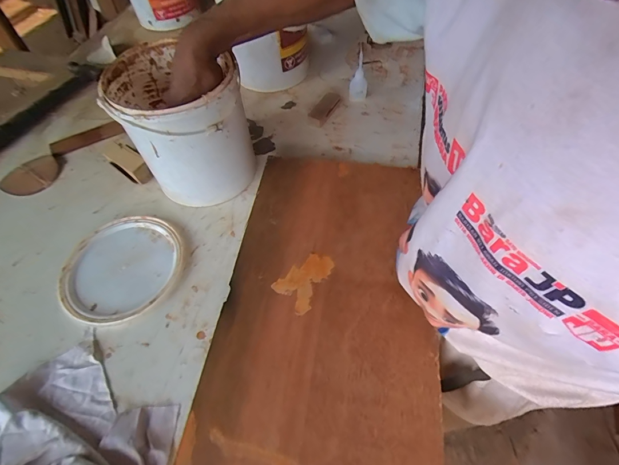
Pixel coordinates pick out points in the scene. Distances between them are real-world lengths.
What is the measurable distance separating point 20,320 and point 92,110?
1.456 ft

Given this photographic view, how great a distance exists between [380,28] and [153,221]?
432mm

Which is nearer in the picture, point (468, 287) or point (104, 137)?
point (468, 287)

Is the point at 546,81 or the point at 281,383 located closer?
the point at 546,81

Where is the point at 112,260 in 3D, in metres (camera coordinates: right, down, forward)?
(-0.297, 0.043, 0.485)

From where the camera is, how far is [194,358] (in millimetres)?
416

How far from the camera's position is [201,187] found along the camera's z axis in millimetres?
510

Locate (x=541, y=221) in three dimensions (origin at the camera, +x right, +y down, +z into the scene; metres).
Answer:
(0.128, -0.006, 0.177)

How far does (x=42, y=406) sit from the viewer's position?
0.38 metres

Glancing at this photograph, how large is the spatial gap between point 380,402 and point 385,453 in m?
0.05

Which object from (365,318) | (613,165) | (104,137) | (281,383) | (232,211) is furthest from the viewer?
(104,137)

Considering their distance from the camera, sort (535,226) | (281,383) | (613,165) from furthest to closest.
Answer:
1. (281,383)
2. (535,226)
3. (613,165)

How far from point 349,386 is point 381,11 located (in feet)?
1.40

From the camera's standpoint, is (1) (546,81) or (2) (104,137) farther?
(2) (104,137)

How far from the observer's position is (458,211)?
9.46 inches

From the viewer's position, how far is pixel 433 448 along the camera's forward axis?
33.6 cm

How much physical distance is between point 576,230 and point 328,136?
50.8cm

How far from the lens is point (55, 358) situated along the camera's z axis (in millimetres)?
418

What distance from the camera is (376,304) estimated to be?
424 mm

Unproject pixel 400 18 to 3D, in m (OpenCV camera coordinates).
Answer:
(0.101, -0.238, 0.359)

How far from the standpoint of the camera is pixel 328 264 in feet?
1.50

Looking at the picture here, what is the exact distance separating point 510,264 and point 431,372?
22.1 cm

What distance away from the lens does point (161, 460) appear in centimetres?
35.5
